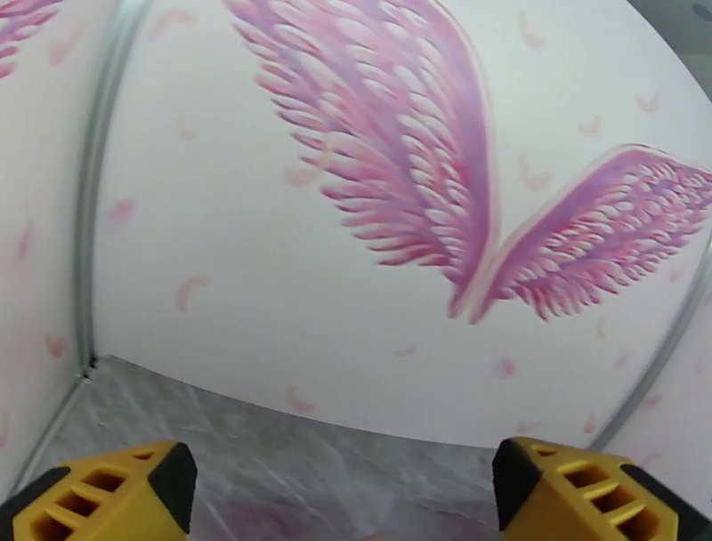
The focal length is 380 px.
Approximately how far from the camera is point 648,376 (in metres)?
0.664

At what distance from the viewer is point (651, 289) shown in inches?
22.82

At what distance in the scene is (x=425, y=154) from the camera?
467 mm

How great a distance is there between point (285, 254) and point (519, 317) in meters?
0.391

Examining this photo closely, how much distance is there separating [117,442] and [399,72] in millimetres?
638

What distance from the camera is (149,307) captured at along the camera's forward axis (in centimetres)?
52.9

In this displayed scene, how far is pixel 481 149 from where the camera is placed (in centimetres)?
46.5

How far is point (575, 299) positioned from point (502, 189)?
260mm

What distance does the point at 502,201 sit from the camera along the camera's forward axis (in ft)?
1.631

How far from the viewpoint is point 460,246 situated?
523 mm

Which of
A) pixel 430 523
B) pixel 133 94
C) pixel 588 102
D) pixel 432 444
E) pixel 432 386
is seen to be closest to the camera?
pixel 133 94

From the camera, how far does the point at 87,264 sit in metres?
0.477

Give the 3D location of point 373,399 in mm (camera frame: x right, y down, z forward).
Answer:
(44, 208, 624)

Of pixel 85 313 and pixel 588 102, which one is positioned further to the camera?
pixel 85 313

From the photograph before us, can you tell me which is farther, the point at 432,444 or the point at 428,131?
the point at 432,444

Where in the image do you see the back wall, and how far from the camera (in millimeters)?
(267, 294), 533 millimeters

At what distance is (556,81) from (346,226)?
15.25 inches

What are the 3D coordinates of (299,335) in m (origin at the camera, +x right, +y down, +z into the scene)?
(-0.073, 0.086, 0.564)
